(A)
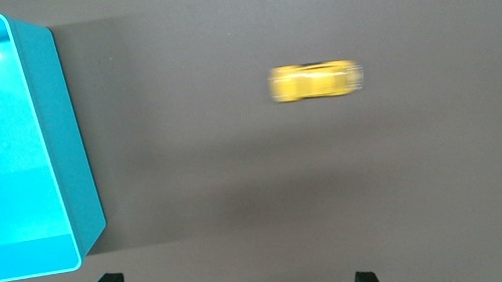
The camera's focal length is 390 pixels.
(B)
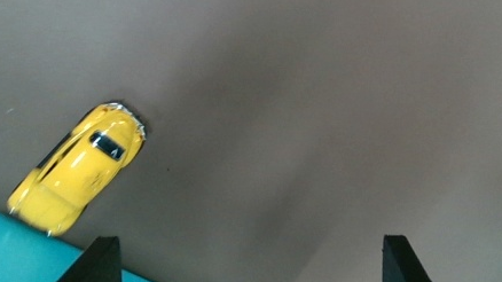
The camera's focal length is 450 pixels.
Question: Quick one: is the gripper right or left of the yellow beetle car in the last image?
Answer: Right.

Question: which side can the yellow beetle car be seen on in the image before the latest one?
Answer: Right.

